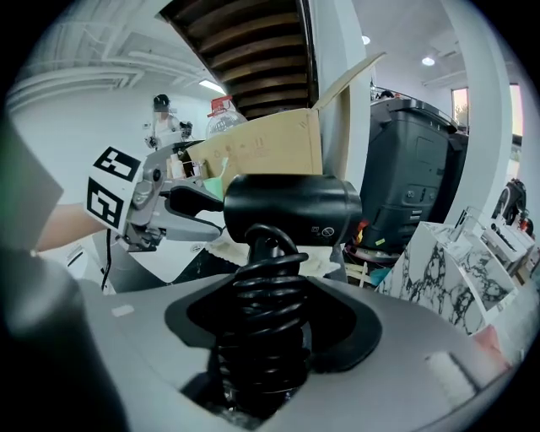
In this image, the depth of the hair dryer @ [290, 208] is roughly 4.1 inches.
Looking through the camera, the point at [211, 245] is about 9.7 inches away.
The distance of the point at [380, 275] from the hair dryer @ [290, 208] is about 35.8 inches.
Looking through the camera, the point at [167, 203] is about 5.6 inches away.
